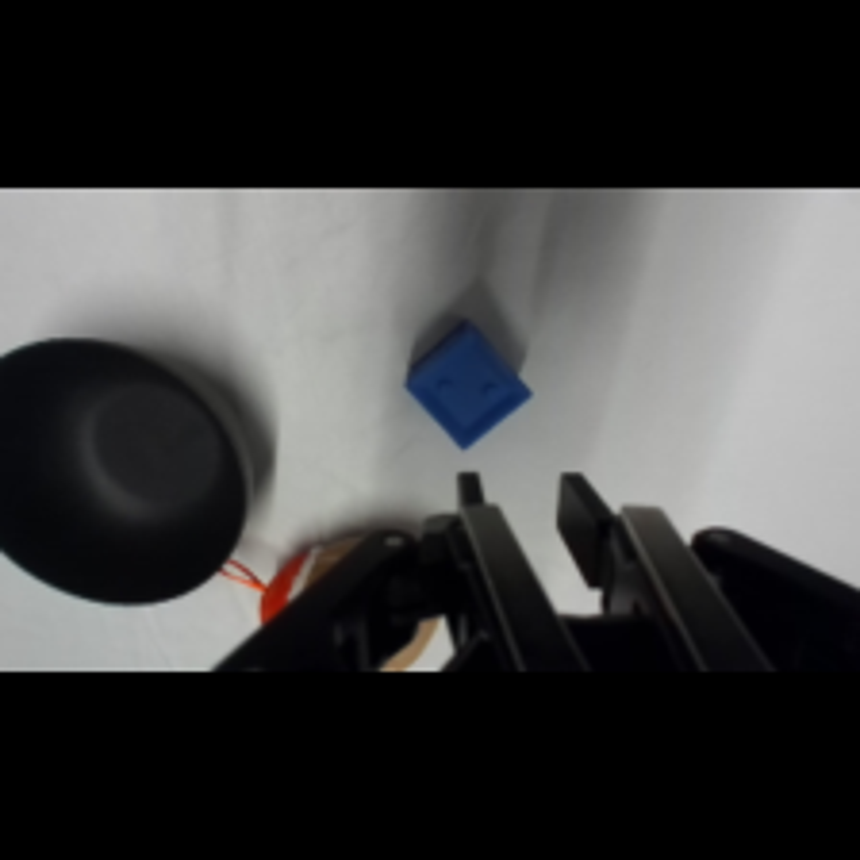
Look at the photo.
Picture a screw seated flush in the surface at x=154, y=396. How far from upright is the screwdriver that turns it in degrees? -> about 1 degree
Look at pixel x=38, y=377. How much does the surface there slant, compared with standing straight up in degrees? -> about 19 degrees
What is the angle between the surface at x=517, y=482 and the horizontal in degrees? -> about 0 degrees
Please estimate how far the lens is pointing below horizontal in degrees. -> about 73 degrees
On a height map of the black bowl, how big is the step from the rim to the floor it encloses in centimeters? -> about 5.8 cm
